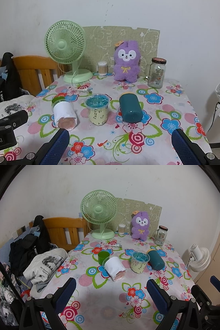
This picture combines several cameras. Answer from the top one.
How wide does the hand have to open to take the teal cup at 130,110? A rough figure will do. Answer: About 65 mm, judging by the image.
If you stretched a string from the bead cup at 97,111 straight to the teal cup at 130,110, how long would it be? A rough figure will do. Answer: 97 mm
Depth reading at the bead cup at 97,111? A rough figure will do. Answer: The depth is 345 mm.
